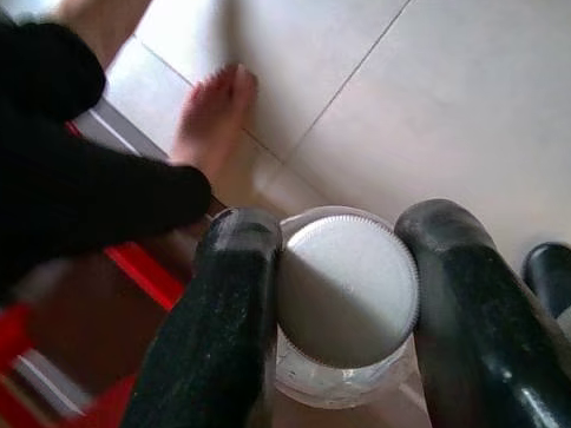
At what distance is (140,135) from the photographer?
28.42 inches

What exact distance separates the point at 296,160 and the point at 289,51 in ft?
0.49

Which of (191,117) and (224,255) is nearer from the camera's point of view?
(224,255)

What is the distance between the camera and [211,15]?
666 millimetres

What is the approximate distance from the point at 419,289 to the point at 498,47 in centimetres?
57.1

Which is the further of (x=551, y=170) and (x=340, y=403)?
(x=551, y=170)

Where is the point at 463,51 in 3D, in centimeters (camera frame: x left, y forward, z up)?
(-22.0, 56.9, 20.2)

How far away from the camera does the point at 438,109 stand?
0.59 metres

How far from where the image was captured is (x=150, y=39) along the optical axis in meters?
0.70

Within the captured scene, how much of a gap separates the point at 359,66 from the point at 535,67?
21.4 cm

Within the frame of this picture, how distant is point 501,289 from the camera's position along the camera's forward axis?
6.4 centimetres

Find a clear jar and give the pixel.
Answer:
[346,304]

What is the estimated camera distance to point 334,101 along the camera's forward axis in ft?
2.07

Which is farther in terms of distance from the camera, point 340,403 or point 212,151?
point 212,151

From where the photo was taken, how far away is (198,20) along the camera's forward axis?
0.67 meters

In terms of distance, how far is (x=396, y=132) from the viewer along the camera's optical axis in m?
0.61

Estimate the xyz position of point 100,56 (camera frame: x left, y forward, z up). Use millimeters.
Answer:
(194, 498, 167)

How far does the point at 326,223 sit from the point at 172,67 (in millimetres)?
672
